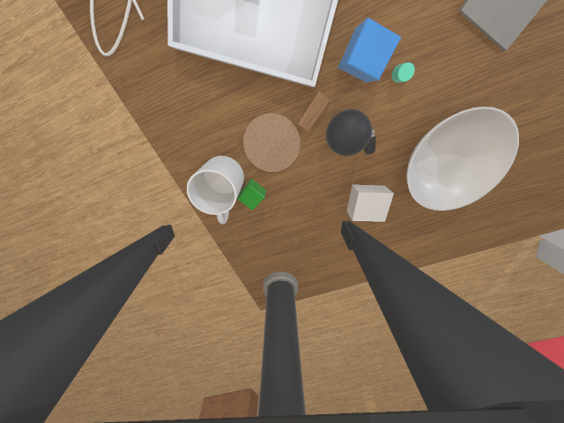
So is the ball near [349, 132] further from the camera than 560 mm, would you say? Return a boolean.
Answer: False
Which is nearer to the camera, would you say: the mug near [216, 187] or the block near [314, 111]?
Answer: The block is nearer.
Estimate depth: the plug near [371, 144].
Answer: Looks like 380 mm.
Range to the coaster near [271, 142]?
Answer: About 381 mm.
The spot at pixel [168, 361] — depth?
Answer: About 2045 mm.
